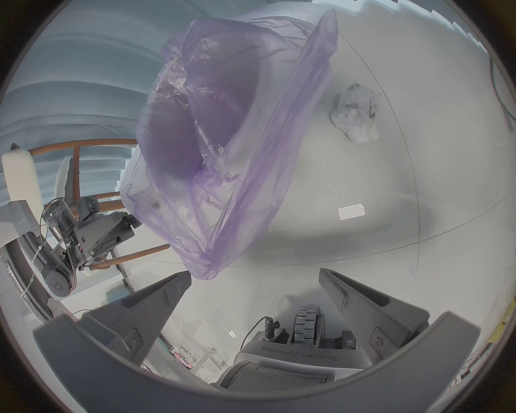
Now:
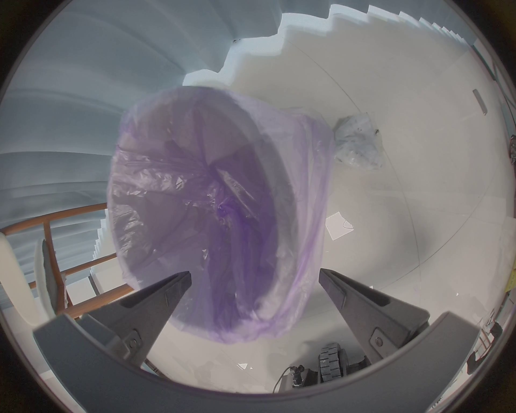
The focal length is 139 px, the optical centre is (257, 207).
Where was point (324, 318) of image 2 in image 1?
[311, 270]
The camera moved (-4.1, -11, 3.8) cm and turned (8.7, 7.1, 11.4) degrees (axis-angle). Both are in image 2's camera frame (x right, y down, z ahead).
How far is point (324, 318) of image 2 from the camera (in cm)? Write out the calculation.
Match in image 1: (311, 270)
Lens distortion: too large to triangulate
Depth ≈ 29.2 cm
